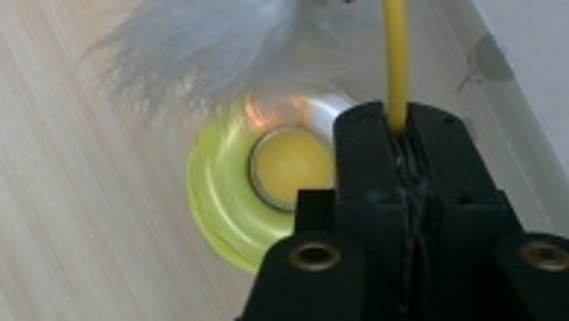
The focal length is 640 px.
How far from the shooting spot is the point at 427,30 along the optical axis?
25.5cm

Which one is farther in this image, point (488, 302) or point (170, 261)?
point (170, 261)

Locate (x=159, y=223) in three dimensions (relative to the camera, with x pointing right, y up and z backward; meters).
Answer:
(-0.075, -0.038, -0.398)

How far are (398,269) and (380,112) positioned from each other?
48mm

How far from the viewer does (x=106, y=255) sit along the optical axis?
0.394m

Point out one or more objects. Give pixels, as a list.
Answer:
- white feather (208, 30)

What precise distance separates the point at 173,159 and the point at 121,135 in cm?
3.5

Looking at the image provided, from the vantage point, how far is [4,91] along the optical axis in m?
0.394

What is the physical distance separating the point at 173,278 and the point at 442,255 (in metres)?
0.334

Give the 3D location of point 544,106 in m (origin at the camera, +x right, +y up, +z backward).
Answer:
(0.179, 0.037, -0.422)

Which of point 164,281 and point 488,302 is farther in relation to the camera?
point 164,281

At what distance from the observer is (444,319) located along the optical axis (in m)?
0.082

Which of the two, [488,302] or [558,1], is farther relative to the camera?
[558,1]

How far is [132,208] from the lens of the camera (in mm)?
397

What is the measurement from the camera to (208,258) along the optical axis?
1.312ft

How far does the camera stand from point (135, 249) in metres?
0.396

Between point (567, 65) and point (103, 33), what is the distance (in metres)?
0.312

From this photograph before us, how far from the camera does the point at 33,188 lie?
392mm
